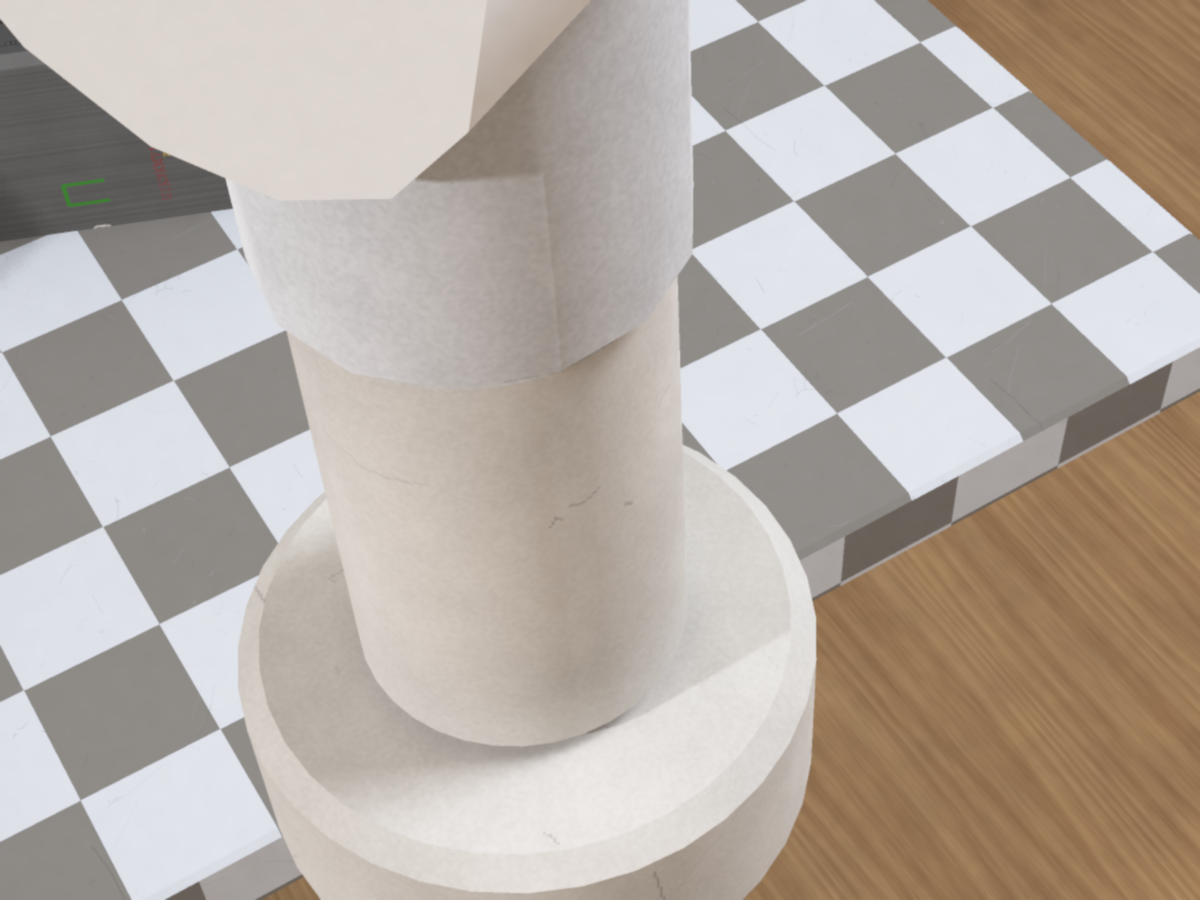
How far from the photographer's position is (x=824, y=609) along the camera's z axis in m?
1.727

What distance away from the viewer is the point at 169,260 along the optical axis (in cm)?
70.5

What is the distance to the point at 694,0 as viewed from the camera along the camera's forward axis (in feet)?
2.556

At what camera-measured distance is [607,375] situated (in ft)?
0.777

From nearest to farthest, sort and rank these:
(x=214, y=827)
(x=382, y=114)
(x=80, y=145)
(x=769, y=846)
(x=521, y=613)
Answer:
(x=382, y=114)
(x=521, y=613)
(x=769, y=846)
(x=214, y=827)
(x=80, y=145)

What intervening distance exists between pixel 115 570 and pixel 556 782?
14.41 inches

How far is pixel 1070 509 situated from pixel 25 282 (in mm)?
1235

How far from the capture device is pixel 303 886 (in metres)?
1.587

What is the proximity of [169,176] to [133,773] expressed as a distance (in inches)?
8.60

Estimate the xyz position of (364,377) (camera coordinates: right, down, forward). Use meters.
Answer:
(-0.026, -0.008, 0.233)

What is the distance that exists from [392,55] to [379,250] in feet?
0.148

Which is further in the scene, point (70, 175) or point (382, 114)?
point (70, 175)

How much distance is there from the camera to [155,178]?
703 millimetres

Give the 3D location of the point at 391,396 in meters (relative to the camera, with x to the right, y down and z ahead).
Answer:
(-0.023, -0.006, 0.233)

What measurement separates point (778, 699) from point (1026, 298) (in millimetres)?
411

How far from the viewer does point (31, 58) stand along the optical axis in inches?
26.05

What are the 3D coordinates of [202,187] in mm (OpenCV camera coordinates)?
(-134, -88, 709)

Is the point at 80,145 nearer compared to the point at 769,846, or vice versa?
the point at 769,846

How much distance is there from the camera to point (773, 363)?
666 mm

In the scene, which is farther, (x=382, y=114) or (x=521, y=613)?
(x=521, y=613)

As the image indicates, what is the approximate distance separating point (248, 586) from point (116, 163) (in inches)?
6.48

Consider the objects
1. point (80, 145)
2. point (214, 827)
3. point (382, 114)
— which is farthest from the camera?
point (80, 145)

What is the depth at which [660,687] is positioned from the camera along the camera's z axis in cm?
29.4
